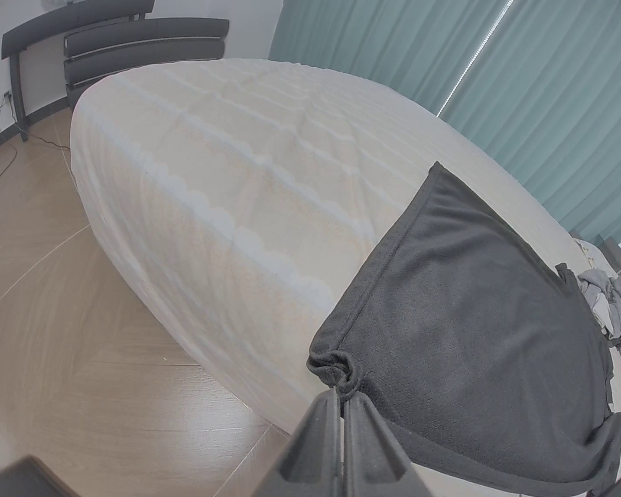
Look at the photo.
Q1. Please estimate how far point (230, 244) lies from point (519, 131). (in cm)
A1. 181.6 centimeters

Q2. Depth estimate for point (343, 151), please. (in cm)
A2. 27.5 centimeters

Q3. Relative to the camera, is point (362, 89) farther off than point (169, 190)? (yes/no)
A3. yes

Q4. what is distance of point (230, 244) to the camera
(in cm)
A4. 15.5 centimeters

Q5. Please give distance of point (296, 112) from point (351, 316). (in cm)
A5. 31.2 centimeters

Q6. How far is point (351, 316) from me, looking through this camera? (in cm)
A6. 13.6 centimeters

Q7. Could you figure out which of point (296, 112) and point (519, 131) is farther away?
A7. point (519, 131)

